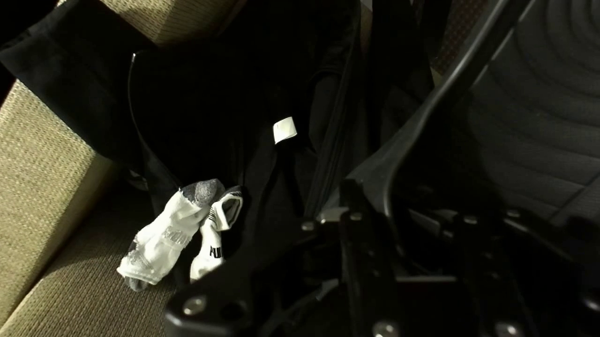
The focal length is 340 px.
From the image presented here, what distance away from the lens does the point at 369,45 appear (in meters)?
0.615

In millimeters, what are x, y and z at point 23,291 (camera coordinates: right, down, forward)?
(-384, 170, 475)

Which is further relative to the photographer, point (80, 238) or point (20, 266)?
point (80, 238)

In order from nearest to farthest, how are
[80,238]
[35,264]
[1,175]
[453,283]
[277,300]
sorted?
[453,283]
[277,300]
[1,175]
[35,264]
[80,238]

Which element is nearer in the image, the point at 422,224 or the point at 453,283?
the point at 453,283

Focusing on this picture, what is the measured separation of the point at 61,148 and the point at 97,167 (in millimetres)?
56

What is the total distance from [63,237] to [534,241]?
1.929ft

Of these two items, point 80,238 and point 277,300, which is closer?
point 277,300

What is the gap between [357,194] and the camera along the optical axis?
14.2cm

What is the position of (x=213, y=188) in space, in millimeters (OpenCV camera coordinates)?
(-130, 29, 507)

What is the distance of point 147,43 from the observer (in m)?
0.386

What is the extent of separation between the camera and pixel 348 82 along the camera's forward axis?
1.640 feet

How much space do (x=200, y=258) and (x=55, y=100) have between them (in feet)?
0.910

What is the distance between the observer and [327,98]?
519 mm

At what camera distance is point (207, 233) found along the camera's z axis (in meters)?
0.506

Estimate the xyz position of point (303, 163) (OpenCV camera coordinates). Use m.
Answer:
(0.003, -0.009, 0.531)

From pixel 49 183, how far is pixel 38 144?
1.98 inches

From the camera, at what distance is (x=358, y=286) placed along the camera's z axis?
0.279ft

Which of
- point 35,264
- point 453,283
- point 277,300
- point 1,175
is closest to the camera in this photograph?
point 453,283

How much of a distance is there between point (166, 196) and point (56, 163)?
141mm

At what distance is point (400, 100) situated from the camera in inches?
22.30

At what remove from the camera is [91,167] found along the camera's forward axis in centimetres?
43.7
